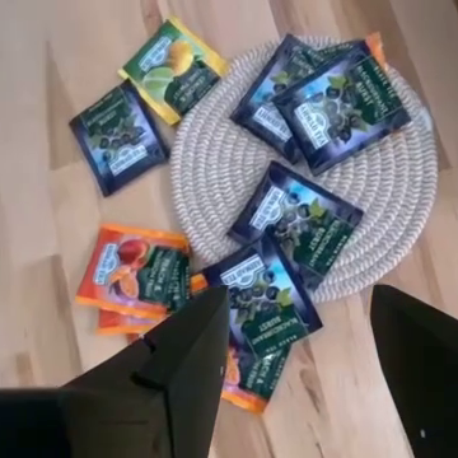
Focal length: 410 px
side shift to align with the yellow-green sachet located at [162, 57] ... left 9.6 centimetres
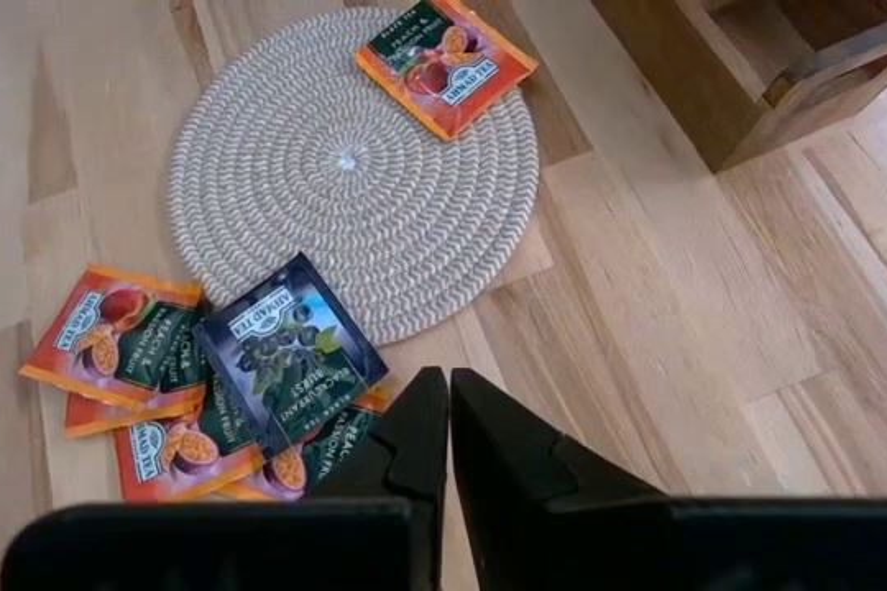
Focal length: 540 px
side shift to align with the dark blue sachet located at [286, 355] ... left 6.4 centimetres
